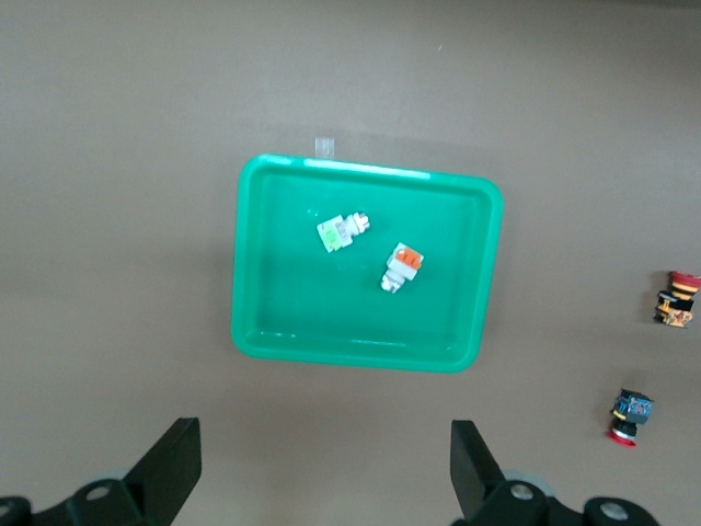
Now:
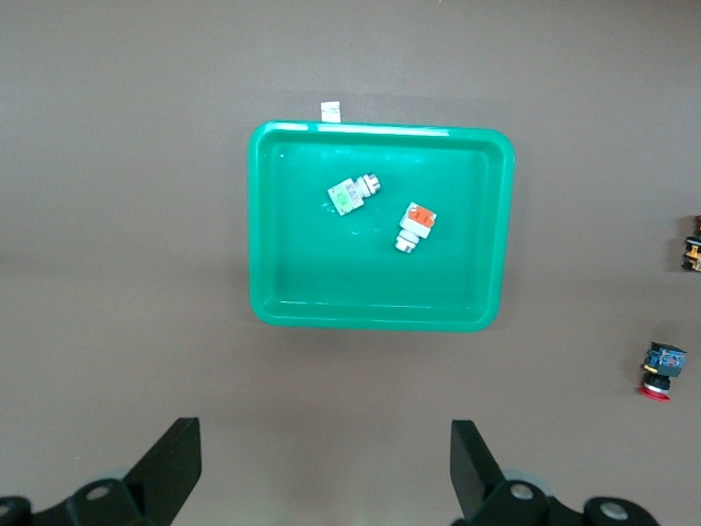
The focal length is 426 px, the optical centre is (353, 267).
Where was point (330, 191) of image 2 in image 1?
[319, 227]
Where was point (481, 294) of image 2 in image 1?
[462, 336]
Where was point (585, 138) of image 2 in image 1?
[571, 191]
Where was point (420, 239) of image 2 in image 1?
[405, 280]
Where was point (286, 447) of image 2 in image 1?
[258, 479]
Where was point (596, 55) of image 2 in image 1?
[585, 113]
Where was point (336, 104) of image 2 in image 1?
[331, 141]
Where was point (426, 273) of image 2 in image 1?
[409, 312]
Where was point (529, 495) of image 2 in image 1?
on the gripper
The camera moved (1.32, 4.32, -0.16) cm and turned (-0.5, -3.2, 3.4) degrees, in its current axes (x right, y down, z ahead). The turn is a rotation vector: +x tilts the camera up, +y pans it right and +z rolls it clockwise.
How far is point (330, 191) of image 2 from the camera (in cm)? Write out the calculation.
Same point in image 1: (319, 227)
Lens distortion: small
Without the rotation = (319, 227) rotated by (0.5, 3.2, -3.4) degrees = (340, 225)
Shift in y = 225 − 191 = 34 px
Pixels from centre = 225 − 267 = -42 px
Depth = (focal length × move down − pixels from centre × move ahead) ÷ shift = (426 × 4.32 − (-42) × (-0.16)) ÷ 34 = (1840.32 − 6.72) ÷ 34 = 1833.6 ÷ 34 = 53.9 cm
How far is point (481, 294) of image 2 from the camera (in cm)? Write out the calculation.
Same point in image 1: (462, 336)
Lens distortion: small
Without the rotation = (462, 336) rotated by (0.5, 3.2, -3.4) degrees = (491, 326)
Shift in y = 326 − 294 = 32 px
Pixels from centre = 326 − 267 = 59 px
Depth = (focal length × move down − pixels from centre × move ahead) ÷ shift = (426 × 4.32 − 59 × (-0.16)) ÷ 32 = (1840.32 − (-9.44)) ÷ 32 = 1849.76 ÷ 32 = 57.8 cm
